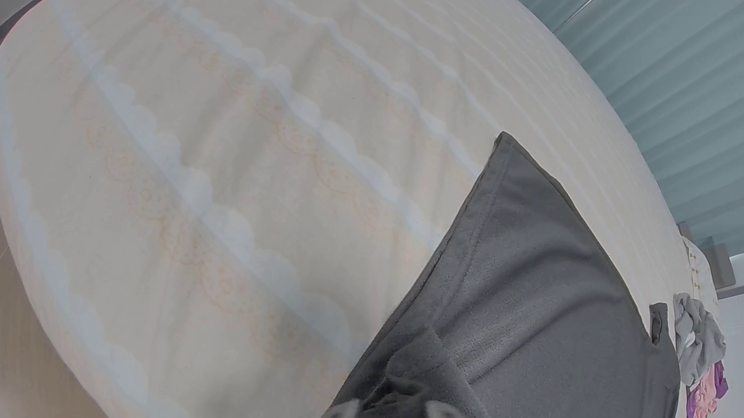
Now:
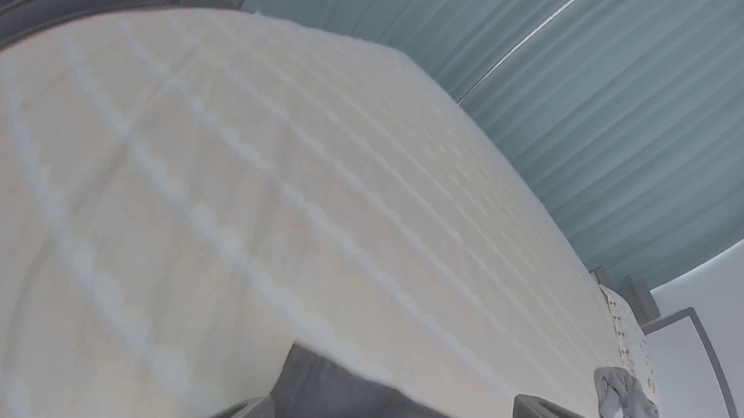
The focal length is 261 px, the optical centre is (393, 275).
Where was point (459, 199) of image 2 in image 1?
[572, 101]
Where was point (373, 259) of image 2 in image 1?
[529, 111]
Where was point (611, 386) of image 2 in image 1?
[687, 312]
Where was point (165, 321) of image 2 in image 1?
[425, 90]
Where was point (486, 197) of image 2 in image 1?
[591, 110]
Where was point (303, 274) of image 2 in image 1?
[494, 100]
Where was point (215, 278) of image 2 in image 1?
[447, 81]
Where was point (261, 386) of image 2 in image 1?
[485, 146]
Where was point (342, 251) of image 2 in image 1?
[511, 98]
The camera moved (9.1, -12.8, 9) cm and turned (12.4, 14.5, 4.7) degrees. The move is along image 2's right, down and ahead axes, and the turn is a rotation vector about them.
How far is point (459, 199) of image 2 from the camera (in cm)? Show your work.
Same point in image 1: (572, 101)
Lens distortion: too large to triangulate
Depth by eye ≈ 42.8 cm
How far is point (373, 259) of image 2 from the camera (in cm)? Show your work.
Same point in image 1: (529, 111)
Lens distortion: too large to triangulate
Depth by eye ≈ 23.9 cm
